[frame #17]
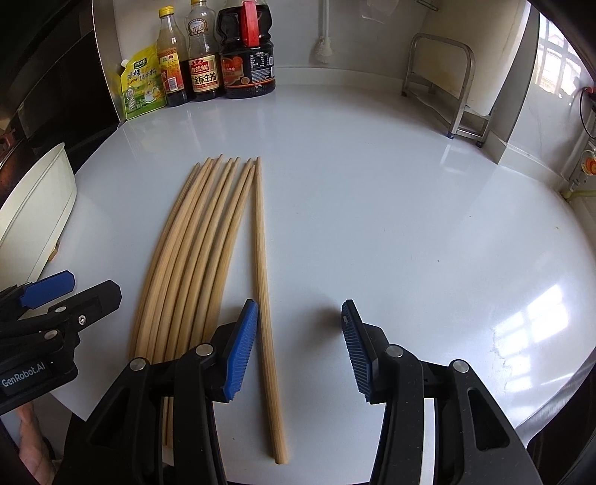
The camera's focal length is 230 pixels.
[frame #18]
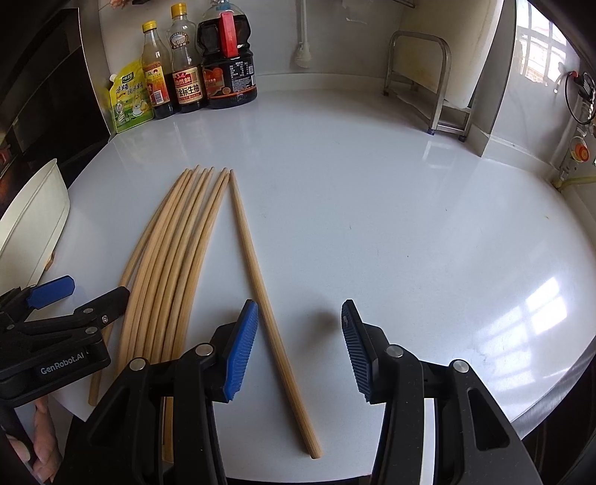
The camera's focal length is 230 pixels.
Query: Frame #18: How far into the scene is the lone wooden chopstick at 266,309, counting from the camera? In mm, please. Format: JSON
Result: {"value_mm": 133}
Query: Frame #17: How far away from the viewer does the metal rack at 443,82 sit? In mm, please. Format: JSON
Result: {"value_mm": 247}
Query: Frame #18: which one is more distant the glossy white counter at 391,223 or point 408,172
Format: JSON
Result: {"value": "point 408,172"}
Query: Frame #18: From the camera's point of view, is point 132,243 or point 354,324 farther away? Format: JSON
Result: {"value": "point 132,243"}
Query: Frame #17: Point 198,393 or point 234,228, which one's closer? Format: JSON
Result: {"value": "point 198,393"}
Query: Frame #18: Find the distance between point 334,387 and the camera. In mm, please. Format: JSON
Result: {"value_mm": 108}
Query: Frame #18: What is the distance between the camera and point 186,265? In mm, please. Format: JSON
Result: {"value_mm": 148}
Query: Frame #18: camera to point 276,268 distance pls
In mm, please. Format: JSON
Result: {"value_mm": 152}
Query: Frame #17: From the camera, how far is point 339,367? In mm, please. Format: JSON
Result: {"value_mm": 112}
